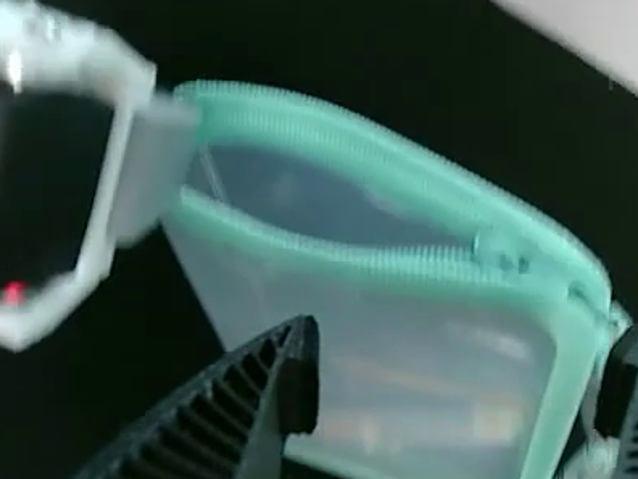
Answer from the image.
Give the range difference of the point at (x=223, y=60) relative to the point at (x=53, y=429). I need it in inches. 4.8 inches
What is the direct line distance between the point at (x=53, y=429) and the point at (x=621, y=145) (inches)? 14.4 inches
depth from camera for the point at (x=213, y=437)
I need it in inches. 4.2 inches
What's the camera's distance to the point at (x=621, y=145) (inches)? 17.8 inches
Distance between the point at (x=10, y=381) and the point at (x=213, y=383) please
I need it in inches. 11.5 inches
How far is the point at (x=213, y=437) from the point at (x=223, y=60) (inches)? 16.1 inches
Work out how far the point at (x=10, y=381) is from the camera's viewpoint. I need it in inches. 14.6 inches
